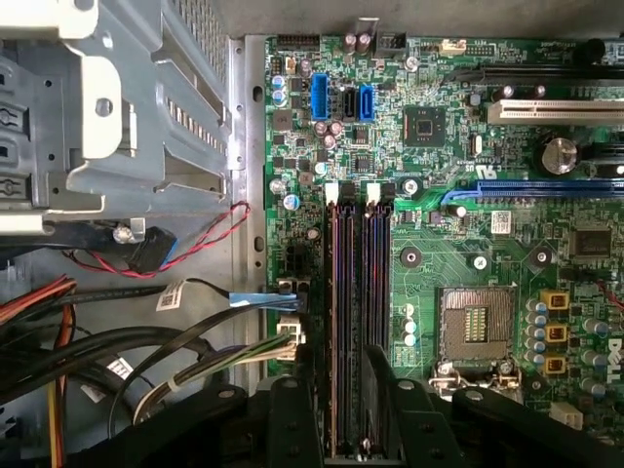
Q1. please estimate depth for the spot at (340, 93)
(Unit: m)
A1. 0.208

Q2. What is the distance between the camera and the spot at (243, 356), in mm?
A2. 168

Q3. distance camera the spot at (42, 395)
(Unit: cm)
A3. 22.8

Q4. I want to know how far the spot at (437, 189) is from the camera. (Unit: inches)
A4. 8.4

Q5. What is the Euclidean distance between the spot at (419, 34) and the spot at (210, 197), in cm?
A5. 14.4

